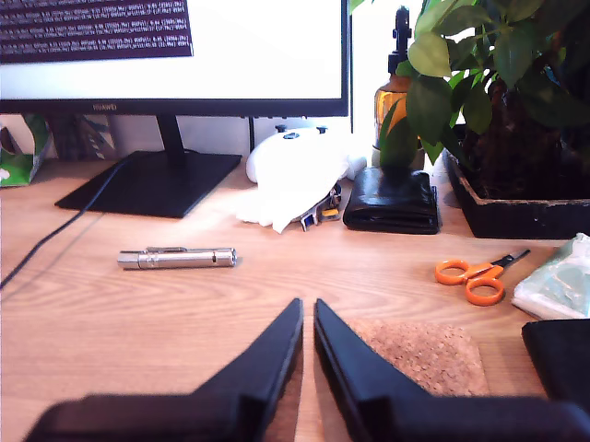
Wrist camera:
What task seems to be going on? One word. Unclear
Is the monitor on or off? On, showing text
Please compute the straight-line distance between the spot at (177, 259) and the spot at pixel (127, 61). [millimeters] 223 mm
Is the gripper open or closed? The gripper is nearly closed, with only a narrow gap between its fingertips.
